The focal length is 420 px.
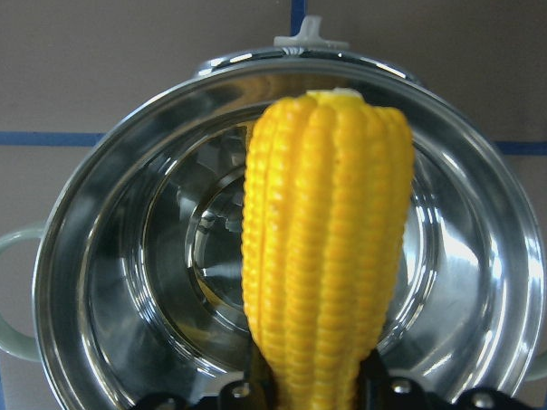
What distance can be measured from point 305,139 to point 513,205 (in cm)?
13.7

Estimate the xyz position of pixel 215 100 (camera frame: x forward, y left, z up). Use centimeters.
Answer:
(18.7, 2.6, 4.7)

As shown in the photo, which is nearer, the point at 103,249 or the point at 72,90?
the point at 103,249

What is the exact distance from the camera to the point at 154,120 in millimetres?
179

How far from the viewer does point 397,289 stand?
294 mm

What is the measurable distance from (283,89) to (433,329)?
6.98 inches

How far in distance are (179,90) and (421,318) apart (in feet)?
0.689

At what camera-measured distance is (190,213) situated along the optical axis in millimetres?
279

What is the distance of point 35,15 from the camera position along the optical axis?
0.943 ft

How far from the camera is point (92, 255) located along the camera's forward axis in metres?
0.203

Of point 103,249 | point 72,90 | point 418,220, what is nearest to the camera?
point 103,249

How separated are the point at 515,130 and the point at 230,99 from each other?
0.792ft

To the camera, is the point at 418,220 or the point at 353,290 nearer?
the point at 353,290

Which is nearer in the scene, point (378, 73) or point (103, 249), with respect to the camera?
point (378, 73)

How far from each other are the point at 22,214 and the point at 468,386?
1.065ft

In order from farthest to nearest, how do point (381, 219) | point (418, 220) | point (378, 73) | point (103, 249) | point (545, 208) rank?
point (545, 208) → point (418, 220) → point (103, 249) → point (378, 73) → point (381, 219)

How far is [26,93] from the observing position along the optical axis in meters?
0.300

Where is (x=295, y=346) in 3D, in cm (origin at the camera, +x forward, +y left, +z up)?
(12.0, -0.6, -4.0)

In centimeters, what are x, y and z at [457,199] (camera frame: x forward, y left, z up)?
(22.0, -9.7, 0.3)

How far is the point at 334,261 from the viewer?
0.110m

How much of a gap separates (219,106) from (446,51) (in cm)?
19.9

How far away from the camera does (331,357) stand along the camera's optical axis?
0.394 ft

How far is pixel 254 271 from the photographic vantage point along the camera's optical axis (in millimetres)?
128
